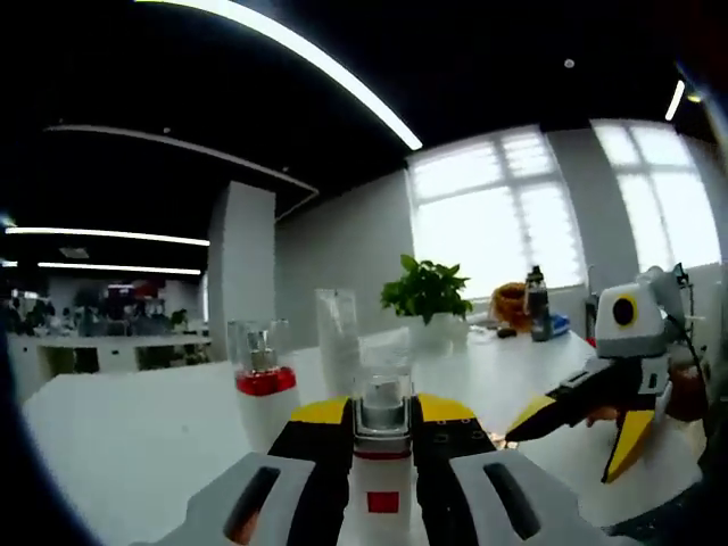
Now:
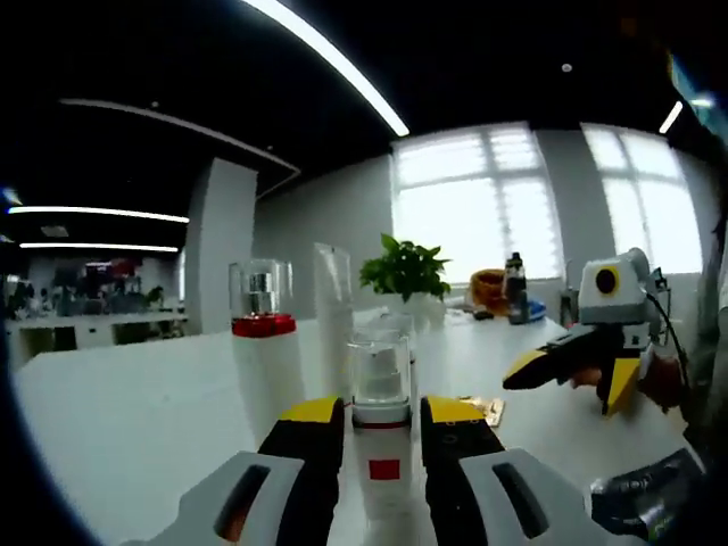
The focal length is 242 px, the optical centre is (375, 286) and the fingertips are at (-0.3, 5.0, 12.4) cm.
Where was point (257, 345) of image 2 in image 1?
[258, 403]
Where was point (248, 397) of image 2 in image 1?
[253, 446]
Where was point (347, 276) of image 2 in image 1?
[353, 314]
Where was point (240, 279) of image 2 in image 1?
[239, 337]
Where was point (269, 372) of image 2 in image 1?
[269, 428]
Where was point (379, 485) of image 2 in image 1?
[377, 518]
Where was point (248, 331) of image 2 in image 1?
[250, 389]
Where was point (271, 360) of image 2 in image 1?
[271, 417]
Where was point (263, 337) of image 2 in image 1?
[263, 395]
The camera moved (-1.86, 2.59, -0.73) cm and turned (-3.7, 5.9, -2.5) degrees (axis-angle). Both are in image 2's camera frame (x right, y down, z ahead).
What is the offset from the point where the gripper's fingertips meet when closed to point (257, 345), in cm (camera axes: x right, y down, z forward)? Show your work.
Match in image 1: (258, 403)
Lens distortion: too large to triangulate
Depth ≈ 13.2 cm
Right of the camera ≈ -7.2 cm
Down from the camera ≈ 3.6 cm
Offset = (right, down, depth) - fingertips = (-7.2, 3.6, 13.2) - (-0.3, 5.0, 12.4) = (-6.9, -1.4, 0.8) cm
Between the fingers? no
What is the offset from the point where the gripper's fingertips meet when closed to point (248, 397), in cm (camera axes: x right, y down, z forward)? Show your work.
Match in image 1: (253, 446)
Lens distortion: too large to triangulate
Depth ≈ 13.3 cm
Right of the camera ≈ -8.5 cm
Down from the camera ≈ 7.4 cm
Offset = (right, down, depth) - fingertips = (-8.5, 7.4, 13.3) - (-0.3, 5.0, 12.4) = (-8.2, 2.4, 0.9) cm
Between the fingers? no
